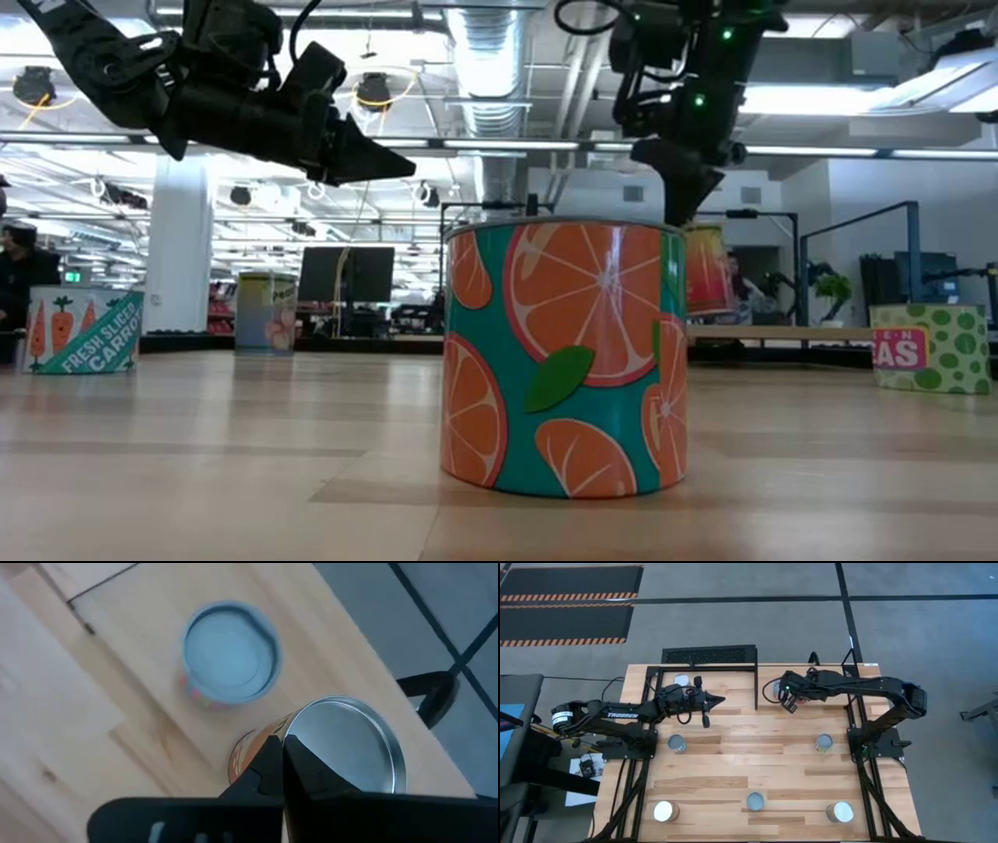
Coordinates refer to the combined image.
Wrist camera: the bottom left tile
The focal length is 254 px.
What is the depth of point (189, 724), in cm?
19.4
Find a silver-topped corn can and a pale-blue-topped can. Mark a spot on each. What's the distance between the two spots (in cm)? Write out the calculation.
Silver-topped corn can: at (347, 741), depth ≈ 12.4 cm
Pale-blue-topped can: at (230, 652), depth ≈ 15.4 cm
Offset in the image plane ≈ 7.8 cm
Depth offset = 15.4 − 12.4 = 3.0 cm
Straight-line distance = √(offset in the image plane² + depth offset²) = √(7.8² + 3.0²) = 8.4 cm
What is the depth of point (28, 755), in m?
0.20
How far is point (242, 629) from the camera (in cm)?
15.8
